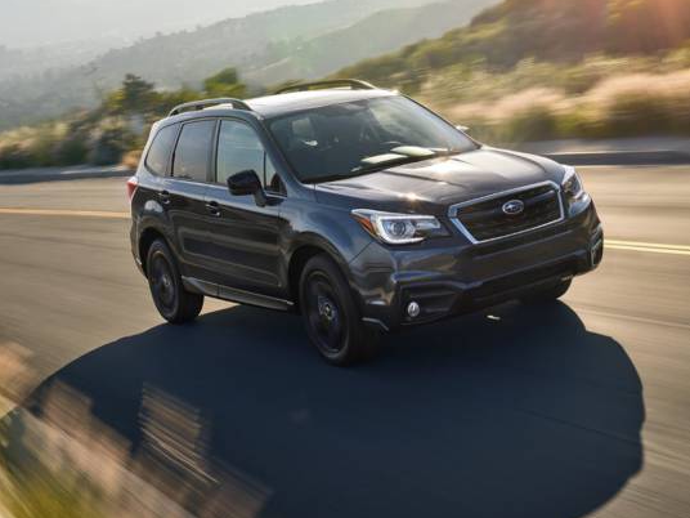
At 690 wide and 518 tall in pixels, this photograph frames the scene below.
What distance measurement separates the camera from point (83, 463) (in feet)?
17.2

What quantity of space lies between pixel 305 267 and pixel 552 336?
5.36 ft

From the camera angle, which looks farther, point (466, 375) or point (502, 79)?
point (502, 79)

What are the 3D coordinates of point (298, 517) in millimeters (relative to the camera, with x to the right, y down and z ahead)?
(-212, 1168, 5022)

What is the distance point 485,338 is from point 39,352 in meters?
3.99

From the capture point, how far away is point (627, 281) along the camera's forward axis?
27.3 ft

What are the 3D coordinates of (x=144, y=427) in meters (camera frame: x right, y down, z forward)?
(-1.20, 1.01, 6.67)

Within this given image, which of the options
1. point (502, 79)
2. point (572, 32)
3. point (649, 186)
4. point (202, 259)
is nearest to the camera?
point (202, 259)

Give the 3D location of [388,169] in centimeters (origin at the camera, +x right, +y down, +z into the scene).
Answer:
(28, -57, 711)

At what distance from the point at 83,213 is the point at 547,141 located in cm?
788

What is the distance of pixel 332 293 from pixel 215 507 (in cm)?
196

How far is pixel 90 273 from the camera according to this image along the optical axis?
41.4 ft

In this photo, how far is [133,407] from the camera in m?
7.16

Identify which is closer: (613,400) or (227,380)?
(613,400)

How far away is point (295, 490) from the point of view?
5335 mm

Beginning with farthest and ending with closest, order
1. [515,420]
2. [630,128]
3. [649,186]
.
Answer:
[630,128] > [649,186] > [515,420]

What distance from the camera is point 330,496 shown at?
5.19 metres

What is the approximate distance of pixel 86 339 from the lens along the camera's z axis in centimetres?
941

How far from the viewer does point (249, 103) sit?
8.13 meters

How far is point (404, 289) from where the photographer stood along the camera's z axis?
636 cm

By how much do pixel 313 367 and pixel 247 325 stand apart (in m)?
1.70

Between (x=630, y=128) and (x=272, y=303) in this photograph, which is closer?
(x=272, y=303)

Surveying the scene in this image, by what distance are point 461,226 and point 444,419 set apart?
1121 mm
